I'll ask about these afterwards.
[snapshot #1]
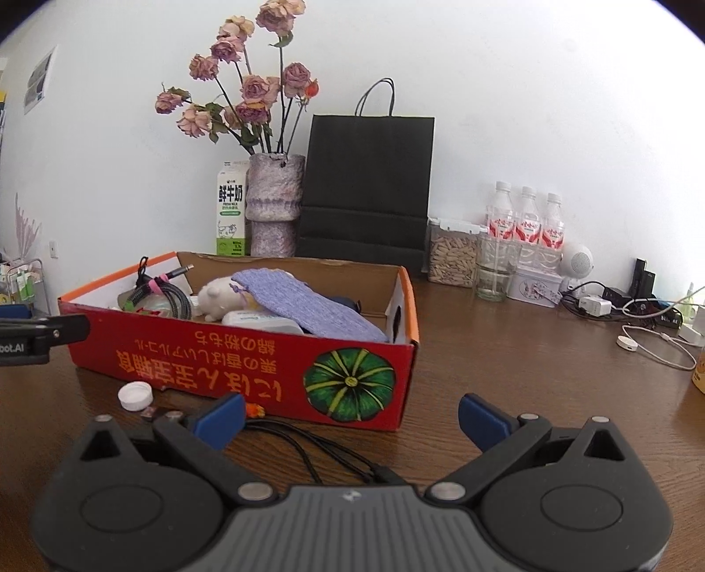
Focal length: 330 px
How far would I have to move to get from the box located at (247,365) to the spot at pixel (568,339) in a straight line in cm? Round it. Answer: 44cm
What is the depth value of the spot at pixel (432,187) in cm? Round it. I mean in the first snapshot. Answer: 67cm
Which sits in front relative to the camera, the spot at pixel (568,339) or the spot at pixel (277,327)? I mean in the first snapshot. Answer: the spot at pixel (277,327)
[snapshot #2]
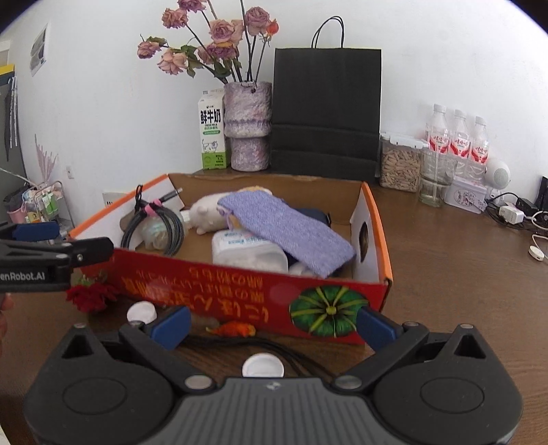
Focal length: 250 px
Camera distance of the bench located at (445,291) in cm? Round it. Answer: 25cm
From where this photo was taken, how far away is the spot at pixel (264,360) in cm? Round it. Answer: 18cm
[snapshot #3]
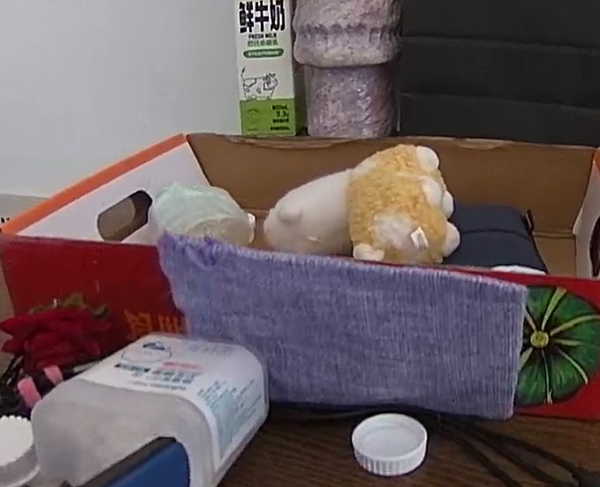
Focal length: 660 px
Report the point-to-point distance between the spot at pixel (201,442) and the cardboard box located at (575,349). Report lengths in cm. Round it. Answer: 15cm
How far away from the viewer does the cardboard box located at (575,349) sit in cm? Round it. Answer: 25cm
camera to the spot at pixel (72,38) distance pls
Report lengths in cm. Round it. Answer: 107cm
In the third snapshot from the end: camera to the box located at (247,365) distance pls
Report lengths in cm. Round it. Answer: 21cm
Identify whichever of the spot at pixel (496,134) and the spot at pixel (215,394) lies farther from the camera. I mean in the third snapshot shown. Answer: the spot at pixel (496,134)
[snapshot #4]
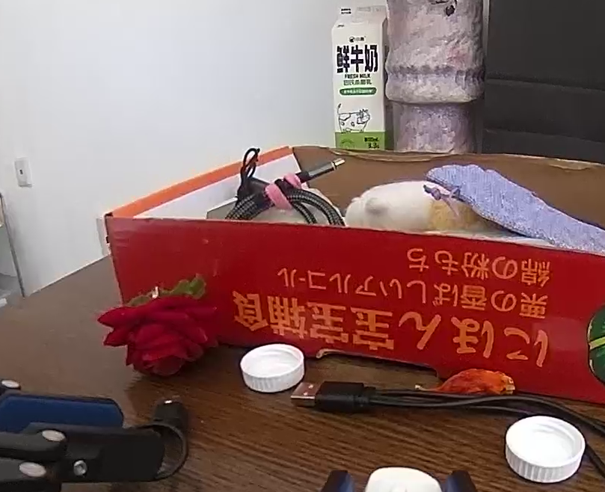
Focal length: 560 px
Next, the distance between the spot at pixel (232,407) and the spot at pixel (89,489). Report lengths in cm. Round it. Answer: 8cm
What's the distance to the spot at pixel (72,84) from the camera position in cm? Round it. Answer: 129cm
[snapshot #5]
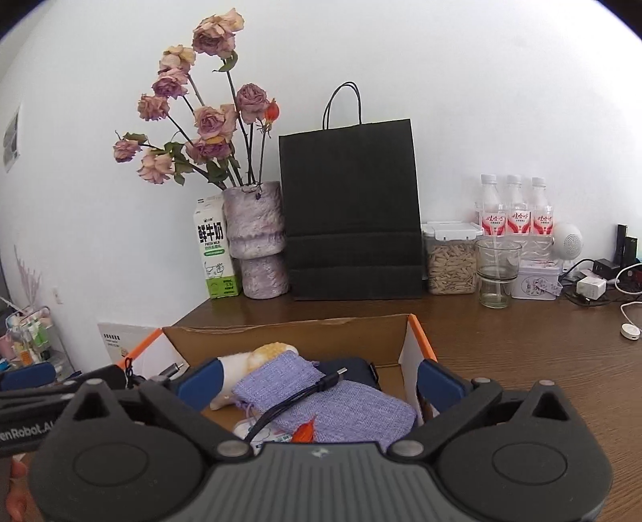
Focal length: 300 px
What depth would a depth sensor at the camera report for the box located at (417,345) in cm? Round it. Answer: 28cm
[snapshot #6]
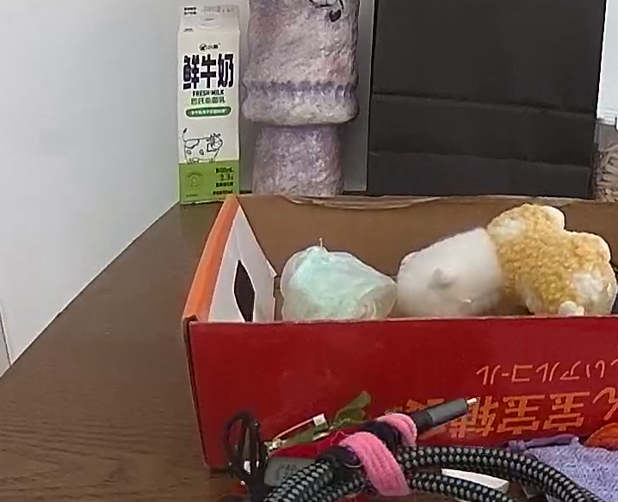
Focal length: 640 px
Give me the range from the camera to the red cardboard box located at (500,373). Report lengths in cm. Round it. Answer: 25cm
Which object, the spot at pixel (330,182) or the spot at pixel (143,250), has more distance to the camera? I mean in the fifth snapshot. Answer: the spot at pixel (143,250)
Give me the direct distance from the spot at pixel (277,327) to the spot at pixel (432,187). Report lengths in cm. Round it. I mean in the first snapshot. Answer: 56cm
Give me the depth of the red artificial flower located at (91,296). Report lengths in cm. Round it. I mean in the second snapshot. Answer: 20cm
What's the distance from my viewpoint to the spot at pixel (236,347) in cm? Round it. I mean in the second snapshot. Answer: 20cm
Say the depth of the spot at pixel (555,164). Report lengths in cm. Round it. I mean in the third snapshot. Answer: 44cm
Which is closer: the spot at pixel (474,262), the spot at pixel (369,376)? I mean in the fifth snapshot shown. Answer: the spot at pixel (369,376)
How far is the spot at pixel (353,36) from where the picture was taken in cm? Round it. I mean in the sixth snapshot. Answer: 71cm
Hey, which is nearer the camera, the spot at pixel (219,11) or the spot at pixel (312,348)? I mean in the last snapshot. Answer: the spot at pixel (312,348)
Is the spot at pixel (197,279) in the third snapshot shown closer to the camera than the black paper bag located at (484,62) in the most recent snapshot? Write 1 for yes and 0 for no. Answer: 1
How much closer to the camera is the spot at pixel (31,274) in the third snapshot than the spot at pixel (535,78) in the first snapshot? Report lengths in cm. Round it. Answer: 17cm
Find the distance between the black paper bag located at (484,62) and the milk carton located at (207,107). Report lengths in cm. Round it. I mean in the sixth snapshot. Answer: 31cm
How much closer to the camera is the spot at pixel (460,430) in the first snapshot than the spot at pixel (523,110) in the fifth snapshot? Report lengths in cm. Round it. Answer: 22cm
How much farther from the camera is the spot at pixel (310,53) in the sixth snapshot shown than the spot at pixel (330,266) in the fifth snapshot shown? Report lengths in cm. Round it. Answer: 11cm
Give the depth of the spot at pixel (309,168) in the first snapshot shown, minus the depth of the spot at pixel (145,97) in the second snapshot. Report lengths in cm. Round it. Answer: -14cm
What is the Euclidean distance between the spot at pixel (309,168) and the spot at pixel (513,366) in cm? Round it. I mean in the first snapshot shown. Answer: 53cm
